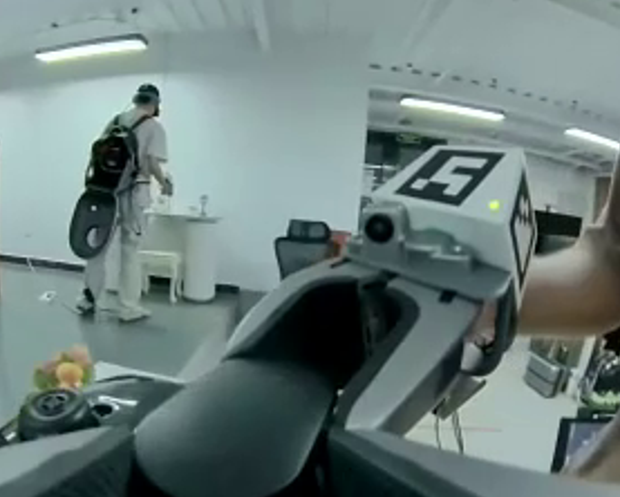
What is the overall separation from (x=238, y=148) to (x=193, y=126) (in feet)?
1.659

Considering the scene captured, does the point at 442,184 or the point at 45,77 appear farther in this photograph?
the point at 45,77

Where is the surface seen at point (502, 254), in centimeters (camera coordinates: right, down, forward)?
(9.7, 0.2, 16.5)

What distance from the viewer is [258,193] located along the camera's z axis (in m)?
3.162

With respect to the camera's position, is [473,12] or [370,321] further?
[473,12]

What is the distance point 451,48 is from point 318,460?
3868 millimetres

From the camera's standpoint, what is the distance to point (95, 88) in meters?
2.923

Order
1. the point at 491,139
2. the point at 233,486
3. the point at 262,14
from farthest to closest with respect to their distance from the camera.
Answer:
the point at 491,139 > the point at 262,14 > the point at 233,486

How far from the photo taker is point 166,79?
297.7cm

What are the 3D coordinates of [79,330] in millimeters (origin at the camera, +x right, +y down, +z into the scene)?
(-1472, 534, 1803)

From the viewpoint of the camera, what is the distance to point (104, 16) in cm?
240.0

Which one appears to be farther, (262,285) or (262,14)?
(262,285)

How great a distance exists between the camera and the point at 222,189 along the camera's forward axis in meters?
3.134

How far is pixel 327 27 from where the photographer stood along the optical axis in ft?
9.599

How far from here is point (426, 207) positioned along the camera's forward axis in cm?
19.0

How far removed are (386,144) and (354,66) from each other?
2282 mm

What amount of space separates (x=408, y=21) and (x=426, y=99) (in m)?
0.967

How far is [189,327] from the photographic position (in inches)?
86.77

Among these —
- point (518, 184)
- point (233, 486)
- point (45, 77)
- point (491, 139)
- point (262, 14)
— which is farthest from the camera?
point (491, 139)

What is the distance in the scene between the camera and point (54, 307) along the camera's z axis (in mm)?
2045

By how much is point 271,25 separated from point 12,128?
3.187 meters

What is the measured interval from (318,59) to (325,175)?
3.719 ft

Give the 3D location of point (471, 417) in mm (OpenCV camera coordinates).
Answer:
(1067, 1048, 1998)
